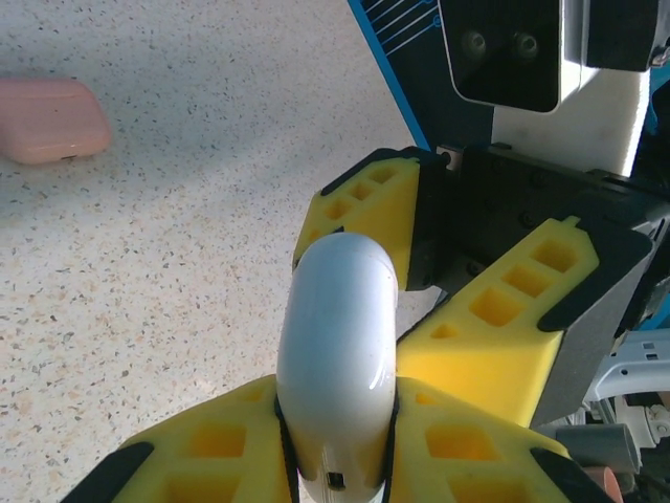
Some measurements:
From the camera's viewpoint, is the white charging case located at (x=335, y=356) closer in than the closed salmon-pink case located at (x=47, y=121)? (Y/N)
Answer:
Y
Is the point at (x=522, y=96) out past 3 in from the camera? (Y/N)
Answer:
Y
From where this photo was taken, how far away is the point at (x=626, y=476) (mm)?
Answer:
around 715 mm
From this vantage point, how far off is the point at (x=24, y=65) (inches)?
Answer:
around 9.2 in
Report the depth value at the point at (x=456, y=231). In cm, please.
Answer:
around 17.5 cm
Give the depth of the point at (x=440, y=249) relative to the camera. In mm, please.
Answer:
around 182 mm
